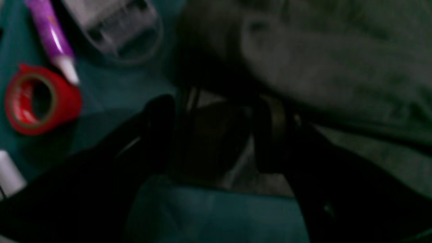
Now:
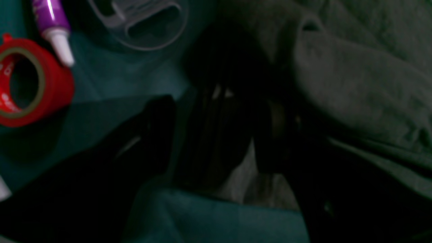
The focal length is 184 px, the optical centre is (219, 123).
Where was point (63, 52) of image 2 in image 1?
[70, 74]
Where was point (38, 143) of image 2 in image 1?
[55, 150]
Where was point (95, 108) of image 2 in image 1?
[98, 117]
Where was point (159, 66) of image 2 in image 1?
[146, 76]
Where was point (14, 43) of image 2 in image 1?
[33, 70]
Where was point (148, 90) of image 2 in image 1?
[139, 97]
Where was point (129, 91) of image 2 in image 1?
[124, 100]
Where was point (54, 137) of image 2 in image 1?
[68, 144]
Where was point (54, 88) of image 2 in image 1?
[63, 103]
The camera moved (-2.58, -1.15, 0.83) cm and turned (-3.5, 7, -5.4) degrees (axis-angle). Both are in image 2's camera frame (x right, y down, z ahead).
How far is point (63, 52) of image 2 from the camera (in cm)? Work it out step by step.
In image 1: (70, 74)
Lens distortion: small
With the camera's turn undone = (70, 74) rotated by (3.5, -7, 5.4) degrees = (31, 38)
Shift in x = 31 - 63 = -32 px
Pixels from centre = 31 - 219 = -188 px
Depth = (focal length * move right - pixels from centre * move ahead) / shift = (184 * (-2.58) - (-188) * 0.83) / (-32) = (-474.72 - (-156.04)) / (-32) = -318.68 / (-32) = 10.0 cm
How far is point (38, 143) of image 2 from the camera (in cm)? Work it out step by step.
In image 1: (55, 150)
Lens distortion: small
With the camera's turn undone = (55, 150) rotated by (3.5, -7, 5.4) degrees = (9, 123)
Shift in x = 9 - 38 = -29 px
Pixels from centre = 9 - 219 = -210 px
Depth = (focal length * move right - pixels from centre * move ahead) / shift = (184 * (-2.58) - (-210) * 0.83) / (-29) = (-474.72 - (-174.3)) / (-29) = -300.42 / (-29) = 10.4 cm
